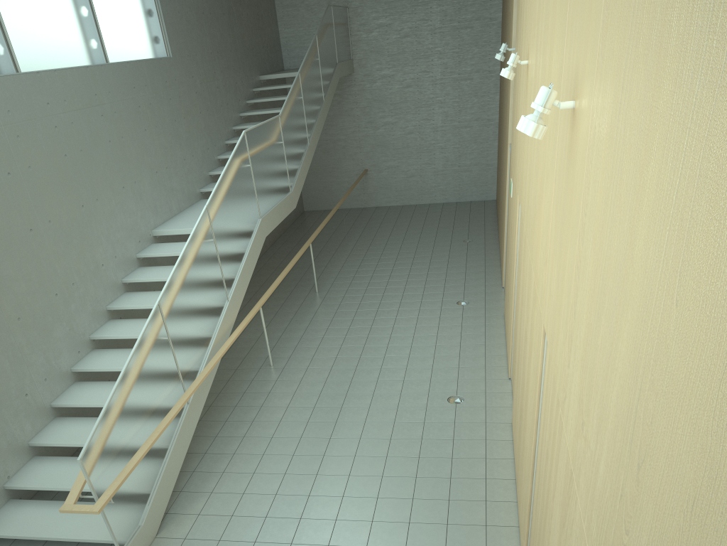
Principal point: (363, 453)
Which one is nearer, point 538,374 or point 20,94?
point 538,374

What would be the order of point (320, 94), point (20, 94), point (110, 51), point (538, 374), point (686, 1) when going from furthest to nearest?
point (320, 94) > point (110, 51) > point (20, 94) > point (538, 374) > point (686, 1)

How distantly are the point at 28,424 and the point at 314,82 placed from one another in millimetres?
7762

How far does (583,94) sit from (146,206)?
23.4ft

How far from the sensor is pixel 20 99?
576cm

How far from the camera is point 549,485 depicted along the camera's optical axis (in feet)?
10.6

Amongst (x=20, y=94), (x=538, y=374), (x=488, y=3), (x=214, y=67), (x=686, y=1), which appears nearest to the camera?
(x=686, y=1)

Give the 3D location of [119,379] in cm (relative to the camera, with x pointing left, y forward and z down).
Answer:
(193, 478, -58)

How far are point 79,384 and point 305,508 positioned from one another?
3042 millimetres

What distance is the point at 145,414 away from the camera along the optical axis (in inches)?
204

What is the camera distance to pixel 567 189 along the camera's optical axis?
99.9 inches

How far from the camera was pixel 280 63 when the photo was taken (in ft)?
43.0

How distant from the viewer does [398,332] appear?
848 cm

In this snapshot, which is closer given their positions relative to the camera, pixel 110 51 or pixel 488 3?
pixel 110 51

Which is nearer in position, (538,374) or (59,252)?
(538,374)

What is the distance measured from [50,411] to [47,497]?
0.90m

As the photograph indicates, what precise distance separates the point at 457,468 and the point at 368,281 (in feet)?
18.3

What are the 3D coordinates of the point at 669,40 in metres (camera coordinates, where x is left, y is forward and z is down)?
(-0.60, 1.18, -0.81)

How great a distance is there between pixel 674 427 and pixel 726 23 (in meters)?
0.63

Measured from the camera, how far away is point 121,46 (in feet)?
24.3

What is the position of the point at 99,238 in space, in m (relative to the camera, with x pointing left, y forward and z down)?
(3.06, 6.98, -2.49)

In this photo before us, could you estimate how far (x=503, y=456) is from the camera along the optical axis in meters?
5.83

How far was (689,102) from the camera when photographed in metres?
1.06
